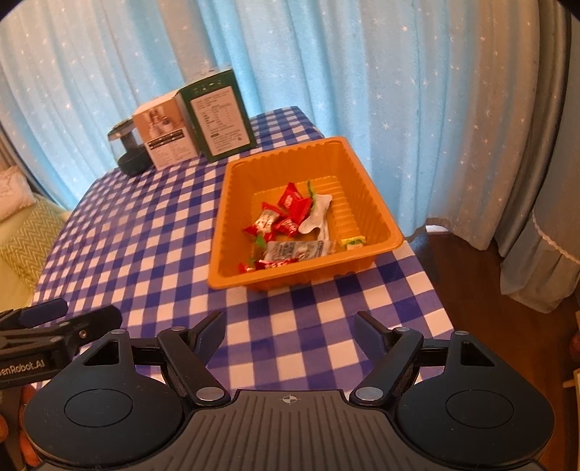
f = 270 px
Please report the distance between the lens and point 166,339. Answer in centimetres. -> The depth is 8.1 centimetres.
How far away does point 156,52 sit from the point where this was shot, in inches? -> The camera is 27.3 inches from point 156,52.
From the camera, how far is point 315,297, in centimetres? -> 32.2 centimetres, roughly.
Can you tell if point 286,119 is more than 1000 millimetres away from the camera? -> No.
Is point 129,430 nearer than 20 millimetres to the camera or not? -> No.
